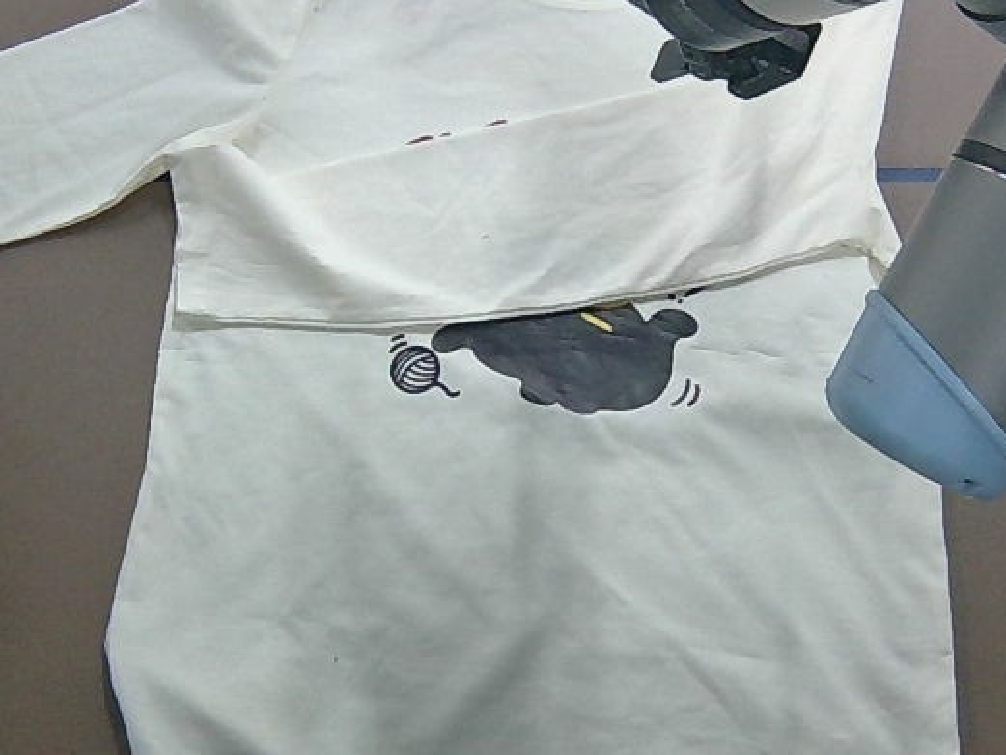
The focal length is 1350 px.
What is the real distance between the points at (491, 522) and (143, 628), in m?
0.21
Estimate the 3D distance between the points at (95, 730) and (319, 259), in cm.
30.8
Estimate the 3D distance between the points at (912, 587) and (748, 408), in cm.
14.3
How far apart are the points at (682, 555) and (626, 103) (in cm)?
30.7
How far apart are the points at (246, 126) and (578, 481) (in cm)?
32.5
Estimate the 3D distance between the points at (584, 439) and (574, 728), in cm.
17.1
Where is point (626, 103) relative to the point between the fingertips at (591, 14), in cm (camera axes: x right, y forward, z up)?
3.4, 23.3, -0.4
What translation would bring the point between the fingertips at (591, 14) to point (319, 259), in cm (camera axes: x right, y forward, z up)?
-16.4, 17.6, -11.3
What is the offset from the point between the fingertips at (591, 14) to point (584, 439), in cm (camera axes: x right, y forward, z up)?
0.2, 14.9, -22.5
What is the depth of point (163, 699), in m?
0.76
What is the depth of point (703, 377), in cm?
84.8
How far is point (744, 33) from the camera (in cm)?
54.1
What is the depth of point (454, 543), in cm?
80.9
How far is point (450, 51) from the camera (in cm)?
93.0
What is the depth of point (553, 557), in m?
0.80
